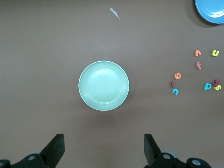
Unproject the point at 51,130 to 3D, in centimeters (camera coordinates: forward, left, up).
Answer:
(57.4, 26.3, -18.9)

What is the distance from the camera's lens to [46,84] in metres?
0.550

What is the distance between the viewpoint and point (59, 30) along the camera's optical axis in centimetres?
52.5

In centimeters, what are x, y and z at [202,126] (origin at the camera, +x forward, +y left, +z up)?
(59.0, -39.4, -17.8)

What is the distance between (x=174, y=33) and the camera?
538 millimetres

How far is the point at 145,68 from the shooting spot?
0.553 meters

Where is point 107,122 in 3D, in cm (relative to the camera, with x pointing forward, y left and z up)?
(57.6, 2.2, -15.6)

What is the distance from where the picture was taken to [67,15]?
20.42 inches

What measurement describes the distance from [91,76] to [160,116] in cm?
33.7

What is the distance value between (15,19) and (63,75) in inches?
10.87

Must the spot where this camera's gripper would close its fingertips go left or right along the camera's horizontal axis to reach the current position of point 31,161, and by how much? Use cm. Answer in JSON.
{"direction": "left", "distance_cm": 5.0}

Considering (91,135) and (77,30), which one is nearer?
(77,30)

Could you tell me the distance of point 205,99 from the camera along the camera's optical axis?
1.887 feet

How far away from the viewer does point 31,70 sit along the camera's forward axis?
1.774 ft

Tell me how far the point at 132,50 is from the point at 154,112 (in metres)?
0.276

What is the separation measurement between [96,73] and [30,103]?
0.300m

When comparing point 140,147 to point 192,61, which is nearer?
point 192,61

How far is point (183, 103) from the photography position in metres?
0.575

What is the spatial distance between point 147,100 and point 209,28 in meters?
0.378

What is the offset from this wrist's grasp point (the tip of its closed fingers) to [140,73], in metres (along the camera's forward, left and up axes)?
(0.391, -0.122, 0.111)

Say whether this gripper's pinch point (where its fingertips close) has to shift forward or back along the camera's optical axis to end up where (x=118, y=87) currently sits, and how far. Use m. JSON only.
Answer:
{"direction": "forward", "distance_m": 0.388}

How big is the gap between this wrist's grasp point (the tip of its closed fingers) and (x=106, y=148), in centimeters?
47.8

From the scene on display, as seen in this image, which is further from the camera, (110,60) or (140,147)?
(140,147)

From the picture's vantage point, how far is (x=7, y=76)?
0.541 meters

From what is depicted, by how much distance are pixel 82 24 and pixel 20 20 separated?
236mm
